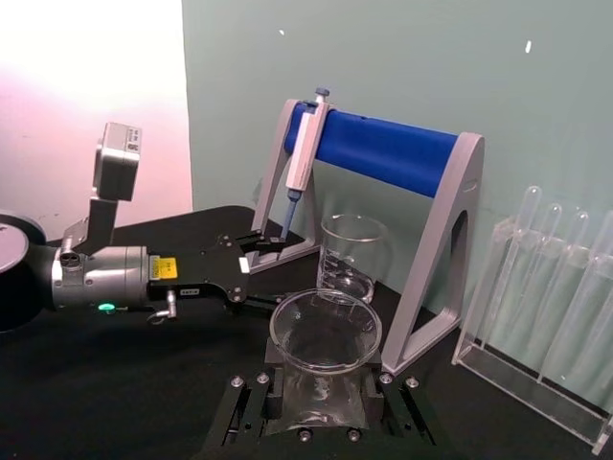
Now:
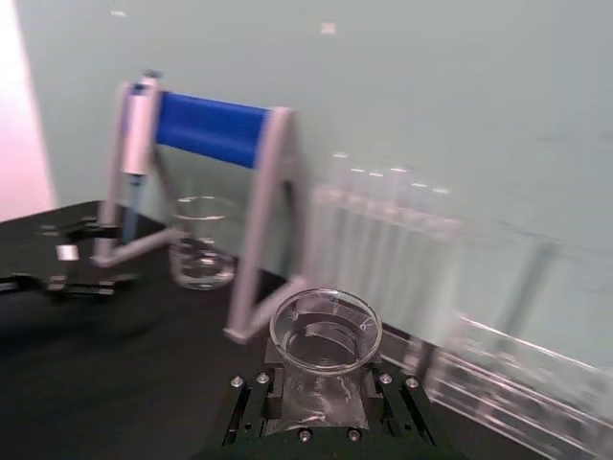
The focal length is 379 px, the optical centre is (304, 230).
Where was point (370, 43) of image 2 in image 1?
[585, 63]
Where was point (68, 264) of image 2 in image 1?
[247, 278]
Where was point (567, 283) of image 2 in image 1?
out of view
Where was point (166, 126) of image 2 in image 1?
[328, 144]
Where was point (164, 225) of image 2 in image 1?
[302, 238]
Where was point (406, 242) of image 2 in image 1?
[600, 295]
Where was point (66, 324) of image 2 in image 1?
[221, 328]
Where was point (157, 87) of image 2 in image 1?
[325, 105]
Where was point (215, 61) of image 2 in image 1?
[380, 80]
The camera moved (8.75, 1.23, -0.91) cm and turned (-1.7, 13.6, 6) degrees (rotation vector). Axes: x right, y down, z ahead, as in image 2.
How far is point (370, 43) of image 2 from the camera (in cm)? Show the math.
Match in image 1: (585, 63)
Lens distortion: small
Corrected for the turn = (585, 63) rotated by (1.7, -13.6, -6) degrees = (451, 50)
Parallax in x = 451 - 370 = 81 px
Pixels from centre = 451 - 304 = 147 px
Depth = (focal length * move right - pixels from centre * move ahead) / parallax = (379 * 8.75 - 147 * (-0.91)) / 81 = (3316.25 - (-133.77)) / 81 = 3450.02 / 81 = 42.6 cm
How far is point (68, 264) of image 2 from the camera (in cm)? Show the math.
Match in image 1: (247, 278)
Lens distortion: small
Corrected for the turn = (247, 278) rotated by (1.7, -13.6, -6) degrees = (156, 280)
Parallax in x = 156 - 68 = 88 px
Pixels from centre = 156 - 304 = -148 px
Depth = (focal length * move right - pixels from centre * move ahead) / parallax = (379 * 8.75 - (-148) * (-0.91)) / 88 = (3316.25 - 134.68) / 88 = 3181.57 / 88 = 36.2 cm
